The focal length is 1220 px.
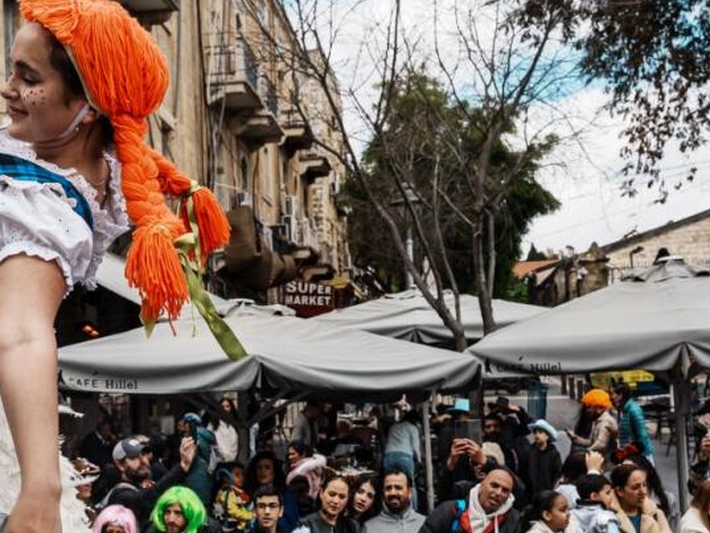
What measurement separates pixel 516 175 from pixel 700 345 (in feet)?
17.4

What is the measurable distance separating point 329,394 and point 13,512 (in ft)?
26.6

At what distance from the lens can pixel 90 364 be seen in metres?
8.69

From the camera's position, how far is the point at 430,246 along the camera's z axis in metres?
13.9

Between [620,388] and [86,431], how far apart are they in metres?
19.4

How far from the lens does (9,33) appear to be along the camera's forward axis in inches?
645

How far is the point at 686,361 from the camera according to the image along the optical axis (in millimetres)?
8199

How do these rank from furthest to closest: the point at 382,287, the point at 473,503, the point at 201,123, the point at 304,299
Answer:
the point at 382,287 → the point at 201,123 → the point at 304,299 → the point at 473,503

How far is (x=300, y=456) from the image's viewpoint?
1178cm

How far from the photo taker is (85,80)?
2.05 m

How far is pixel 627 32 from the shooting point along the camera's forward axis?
795 inches

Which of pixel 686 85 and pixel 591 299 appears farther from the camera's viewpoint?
pixel 686 85

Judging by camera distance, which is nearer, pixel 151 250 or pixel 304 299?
pixel 151 250

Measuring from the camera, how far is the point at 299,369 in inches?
343

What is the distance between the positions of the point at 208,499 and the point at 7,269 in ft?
27.3

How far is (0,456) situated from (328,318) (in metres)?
10.7

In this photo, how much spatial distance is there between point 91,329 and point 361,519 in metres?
9.95

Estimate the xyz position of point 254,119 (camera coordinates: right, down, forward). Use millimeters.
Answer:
(-2403, -3477, 29315)

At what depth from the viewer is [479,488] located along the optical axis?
22.7ft

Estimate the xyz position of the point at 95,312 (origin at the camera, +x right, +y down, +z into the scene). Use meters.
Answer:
(-3.98, 0.71, 18.62)

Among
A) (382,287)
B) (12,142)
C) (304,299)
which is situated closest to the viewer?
(12,142)

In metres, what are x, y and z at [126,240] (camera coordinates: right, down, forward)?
(-2.68, -0.30, 14.25)
